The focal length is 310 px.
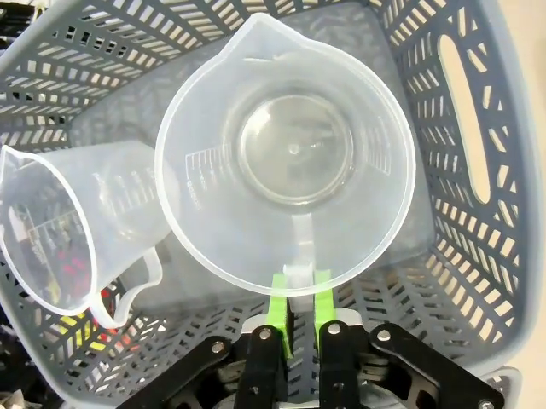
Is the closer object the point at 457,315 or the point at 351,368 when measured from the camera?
the point at 351,368

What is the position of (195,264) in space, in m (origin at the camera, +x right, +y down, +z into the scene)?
(-0.066, 0.045, 0.248)

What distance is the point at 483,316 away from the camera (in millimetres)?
134

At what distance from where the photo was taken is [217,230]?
0.462 ft

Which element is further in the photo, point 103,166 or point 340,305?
point 340,305

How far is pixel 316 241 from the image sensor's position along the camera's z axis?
0.528 ft

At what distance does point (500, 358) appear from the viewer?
106 mm

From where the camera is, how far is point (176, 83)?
21.2 centimetres

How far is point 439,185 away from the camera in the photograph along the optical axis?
0.19 metres

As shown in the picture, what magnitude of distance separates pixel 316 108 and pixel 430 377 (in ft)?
0.54

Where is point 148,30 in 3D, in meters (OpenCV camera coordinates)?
(-0.074, -0.104, 0.149)

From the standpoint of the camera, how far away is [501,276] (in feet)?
0.40

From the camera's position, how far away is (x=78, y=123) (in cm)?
23.2

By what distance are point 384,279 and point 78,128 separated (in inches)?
11.22

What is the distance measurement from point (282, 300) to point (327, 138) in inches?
4.38

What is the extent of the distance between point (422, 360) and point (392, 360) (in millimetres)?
10

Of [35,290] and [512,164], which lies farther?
[35,290]
